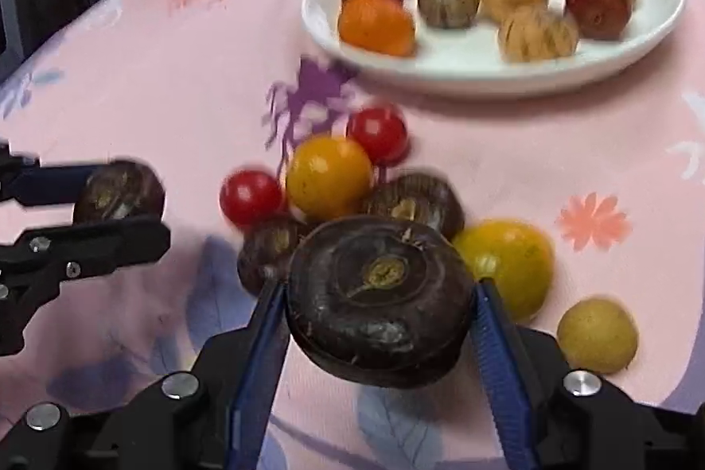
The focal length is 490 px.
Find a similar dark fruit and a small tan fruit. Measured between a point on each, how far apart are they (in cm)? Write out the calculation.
Similar dark fruit: pixel (379, 305), depth ≈ 10.6 cm
Small tan fruit: pixel (597, 335), depth ≈ 13.8 cm
Offset across the image ≈ 7.2 cm
Depth offset = 13.8 - 10.6 = 3.2 cm
Straight-line distance = √(offset across the image² + depth offset²) = √(7.2² + 3.2²) = 7.9 cm
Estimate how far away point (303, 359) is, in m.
0.172
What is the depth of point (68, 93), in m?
0.364
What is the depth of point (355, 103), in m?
0.272
